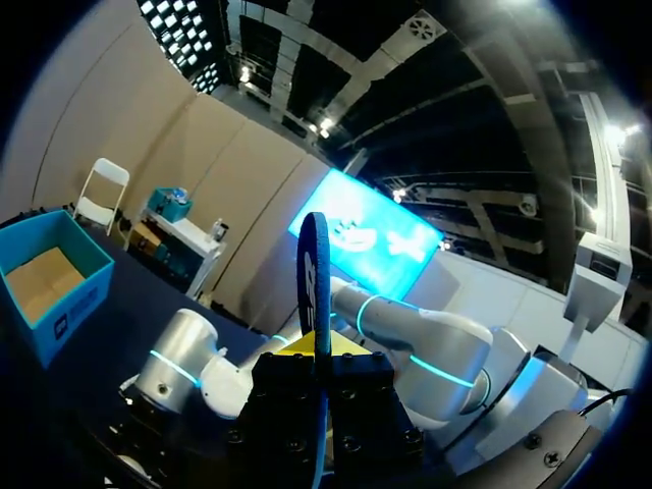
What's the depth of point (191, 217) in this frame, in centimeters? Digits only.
185.2
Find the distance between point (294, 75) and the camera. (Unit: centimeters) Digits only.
470.7
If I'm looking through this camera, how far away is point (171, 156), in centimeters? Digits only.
173.6
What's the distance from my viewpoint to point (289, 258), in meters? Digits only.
2.013
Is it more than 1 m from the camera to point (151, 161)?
yes
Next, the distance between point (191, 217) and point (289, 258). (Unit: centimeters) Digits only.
110.2
